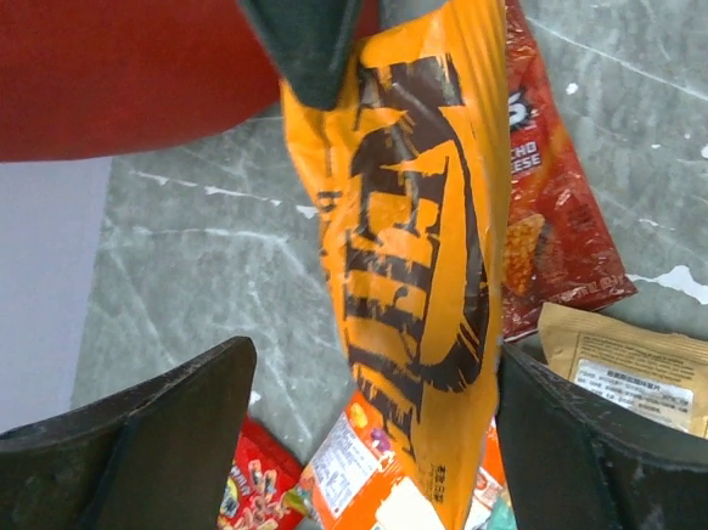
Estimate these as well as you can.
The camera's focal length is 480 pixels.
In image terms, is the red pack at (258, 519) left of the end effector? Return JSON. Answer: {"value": true}
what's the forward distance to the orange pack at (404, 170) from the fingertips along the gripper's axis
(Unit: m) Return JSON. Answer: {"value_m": 0.037}
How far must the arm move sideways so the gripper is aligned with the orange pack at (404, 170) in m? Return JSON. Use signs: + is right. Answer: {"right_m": 0.003}
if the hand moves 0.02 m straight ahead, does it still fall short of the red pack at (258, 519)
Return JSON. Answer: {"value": true}
